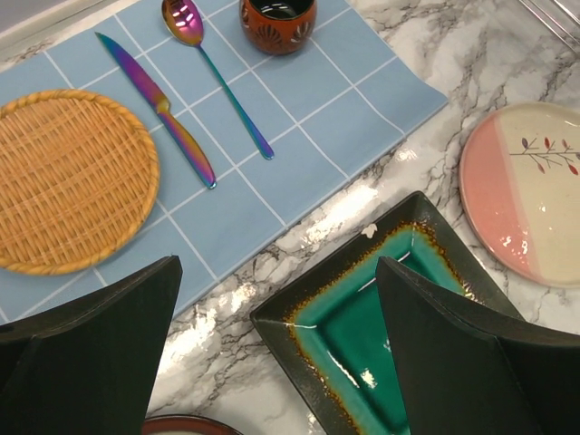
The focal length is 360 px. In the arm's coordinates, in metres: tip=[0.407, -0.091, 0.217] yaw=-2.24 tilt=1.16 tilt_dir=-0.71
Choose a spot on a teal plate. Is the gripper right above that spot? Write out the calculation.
Teal plate: pixel (321, 325)
Going straight down, the gripper lands at: (268, 298)
Gap right in the image ≈ 0.048 m
Gap up in the image ≈ -0.024 m
Image right, in the arm's axes = (cos(yaw), sin(yaw)) = (cos(-2.24), sin(-2.24)) = (-0.620, -0.784)
Image up, in the arm's axes = (-sin(yaw), cos(yaw)) = (0.784, -0.620)
Move = gap right × image right + gap up × image up = 0.048 × (-0.620, -0.784) + (-0.024) × (0.784, -0.620) = (-0.049, -0.023) m
Target = tip + move = (0.407, -0.091) + (-0.049, -0.023) = (0.358, -0.114) m
Length of the move = √((-0.049)² + (-0.023)²) = 0.054 m
Lined up (within 0.02 m)? 0.054 ≥ 0.02, so no
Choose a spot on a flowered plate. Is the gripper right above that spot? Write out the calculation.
Flowered plate: pixel (520, 160)
Going straight down, the gripper lands at: (268, 298)
Gap right in the image ≈ 0.277 m
Gap up in the image ≈ 0.151 m
Image right, in the arm's axes = (cos(yaw), sin(yaw)) = (cos(-2.24), sin(-2.24)) = (-0.620, -0.784)
Image up, in the arm's axes = (-sin(yaw), cos(yaw)) = (0.784, -0.620)
Move = gap right × image right + gap up × image up = 0.277 × (-0.620, -0.784) + 0.151 × (0.784, -0.620) = (-0.053, -0.311) m
Target = tip + move = (0.407, -0.091) + (-0.053, -0.311) = (0.354, -0.402) m
Length of the move = √((-0.053)² + (-0.311)²) = 0.315 m
Lined up (within 0.02 m)? 0.315 ≥ 0.02, so no
